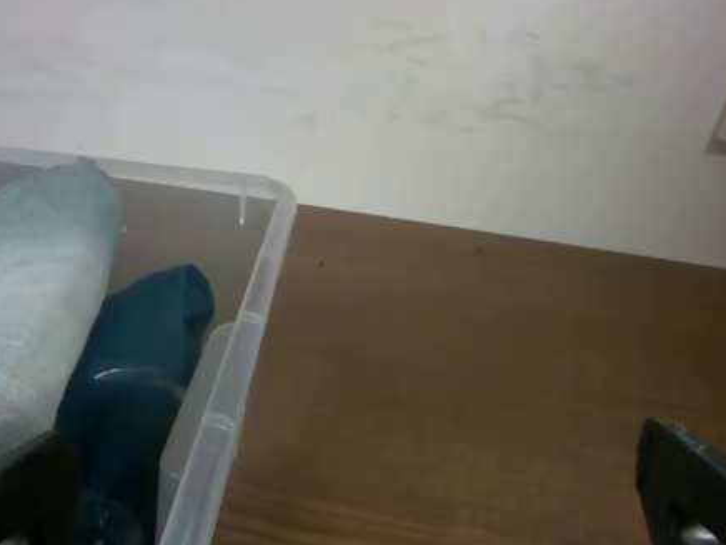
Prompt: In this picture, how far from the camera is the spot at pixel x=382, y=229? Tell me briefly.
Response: 0.607m or so.

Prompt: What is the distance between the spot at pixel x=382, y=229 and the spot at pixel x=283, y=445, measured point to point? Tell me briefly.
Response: I'd say 0.331m.

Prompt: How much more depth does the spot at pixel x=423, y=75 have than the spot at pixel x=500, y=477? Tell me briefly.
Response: That's about 0.234m.

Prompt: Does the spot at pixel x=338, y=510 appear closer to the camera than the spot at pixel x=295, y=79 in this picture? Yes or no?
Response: Yes

